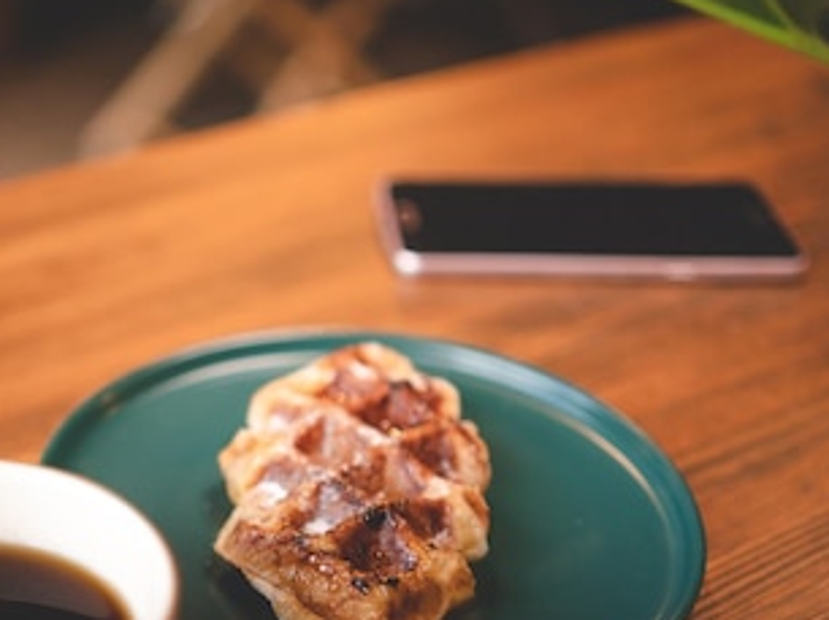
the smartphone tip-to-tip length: 15 centimetres
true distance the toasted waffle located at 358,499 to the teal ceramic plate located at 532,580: 5 centimetres
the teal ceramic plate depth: 63 centimetres
